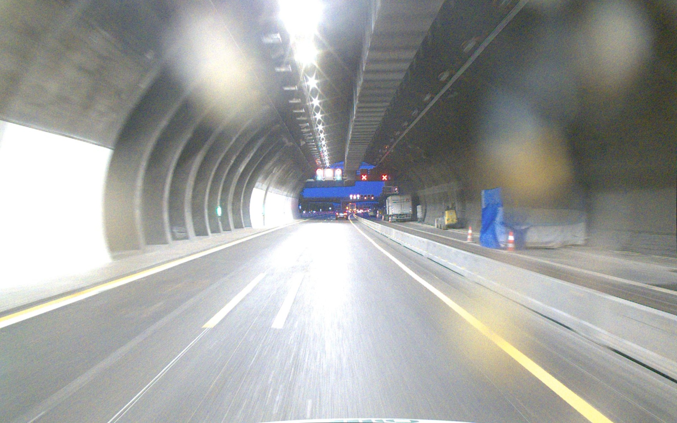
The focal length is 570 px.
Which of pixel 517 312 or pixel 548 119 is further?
pixel 548 119

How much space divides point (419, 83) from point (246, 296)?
22.3 m

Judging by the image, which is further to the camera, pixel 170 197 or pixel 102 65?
pixel 170 197

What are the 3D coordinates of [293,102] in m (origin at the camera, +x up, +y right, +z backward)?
(5.28, -2.66, -29.82)

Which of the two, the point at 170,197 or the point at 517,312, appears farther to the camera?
the point at 170,197

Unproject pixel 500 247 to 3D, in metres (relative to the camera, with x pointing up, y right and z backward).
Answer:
(-1.49, 6.22, -22.67)

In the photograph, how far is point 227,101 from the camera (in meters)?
24.7

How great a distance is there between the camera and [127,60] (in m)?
13.7

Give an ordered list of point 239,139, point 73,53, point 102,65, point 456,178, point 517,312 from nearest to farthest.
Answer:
point 517,312 → point 73,53 → point 102,65 → point 239,139 → point 456,178

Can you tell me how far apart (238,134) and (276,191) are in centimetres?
3014

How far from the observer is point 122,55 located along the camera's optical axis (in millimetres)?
13181

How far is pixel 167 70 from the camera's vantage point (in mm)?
18303

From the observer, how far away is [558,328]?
7.49 m

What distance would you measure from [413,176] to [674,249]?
48.2m

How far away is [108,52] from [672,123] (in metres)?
15.5

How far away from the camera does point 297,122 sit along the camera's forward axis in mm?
37368

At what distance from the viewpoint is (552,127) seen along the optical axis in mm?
24295

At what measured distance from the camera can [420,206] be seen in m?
65.8

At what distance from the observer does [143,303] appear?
906 centimetres

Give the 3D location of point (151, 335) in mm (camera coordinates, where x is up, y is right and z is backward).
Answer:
(-1438, -2273, -6726)

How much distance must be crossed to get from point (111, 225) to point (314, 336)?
44.1 feet

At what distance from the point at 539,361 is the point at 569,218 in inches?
723

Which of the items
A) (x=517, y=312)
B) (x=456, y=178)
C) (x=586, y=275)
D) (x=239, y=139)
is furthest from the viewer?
(x=456, y=178)
